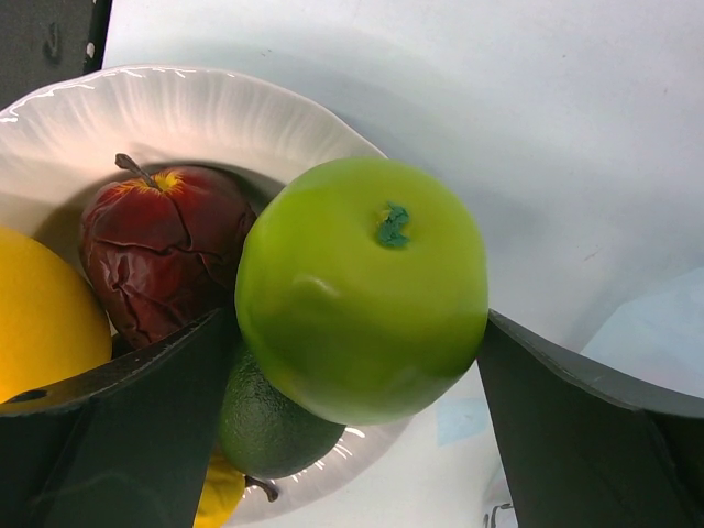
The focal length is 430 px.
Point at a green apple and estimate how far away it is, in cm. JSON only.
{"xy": [364, 286], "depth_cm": 10.4}
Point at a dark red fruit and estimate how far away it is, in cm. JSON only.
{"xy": [165, 259], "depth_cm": 12.9}
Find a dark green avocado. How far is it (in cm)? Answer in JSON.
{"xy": [271, 422], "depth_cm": 15.2}
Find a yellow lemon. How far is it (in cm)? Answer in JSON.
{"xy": [39, 319], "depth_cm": 12.3}
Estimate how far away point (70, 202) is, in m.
0.155
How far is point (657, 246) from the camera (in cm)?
24.5
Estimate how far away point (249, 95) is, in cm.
14.7
